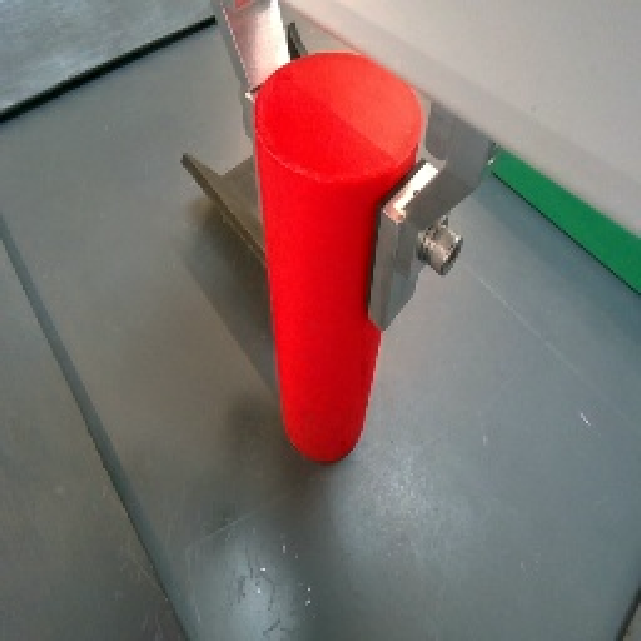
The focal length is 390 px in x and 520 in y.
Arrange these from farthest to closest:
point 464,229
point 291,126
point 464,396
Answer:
point 464,229 > point 464,396 > point 291,126

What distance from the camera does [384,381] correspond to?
246 millimetres

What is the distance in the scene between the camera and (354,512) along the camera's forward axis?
0.696 ft

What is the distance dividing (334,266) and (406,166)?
3.3 centimetres

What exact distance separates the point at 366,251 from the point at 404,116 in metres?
0.034

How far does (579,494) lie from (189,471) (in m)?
0.221

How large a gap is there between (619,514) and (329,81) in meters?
0.233

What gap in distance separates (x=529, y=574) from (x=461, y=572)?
35mm

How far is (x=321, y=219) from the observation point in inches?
4.67

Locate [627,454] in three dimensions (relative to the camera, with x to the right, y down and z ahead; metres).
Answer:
(0.187, 0.060, 0.230)

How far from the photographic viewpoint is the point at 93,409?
0.761 ft

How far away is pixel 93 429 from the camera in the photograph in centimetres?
22.7

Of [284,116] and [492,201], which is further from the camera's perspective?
[492,201]

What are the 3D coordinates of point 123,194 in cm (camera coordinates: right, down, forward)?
(-15.0, -7.5, 30.9)

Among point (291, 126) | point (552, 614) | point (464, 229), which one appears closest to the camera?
point (291, 126)

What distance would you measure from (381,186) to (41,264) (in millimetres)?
269

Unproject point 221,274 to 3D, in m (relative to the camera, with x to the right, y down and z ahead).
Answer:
(-0.065, -0.025, 0.278)

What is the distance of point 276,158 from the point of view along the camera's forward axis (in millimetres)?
113

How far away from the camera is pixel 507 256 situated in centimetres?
29.4

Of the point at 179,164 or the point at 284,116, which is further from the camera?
the point at 179,164

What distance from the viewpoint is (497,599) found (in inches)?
7.71

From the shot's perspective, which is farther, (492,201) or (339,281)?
(492,201)

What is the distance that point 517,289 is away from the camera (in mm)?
281
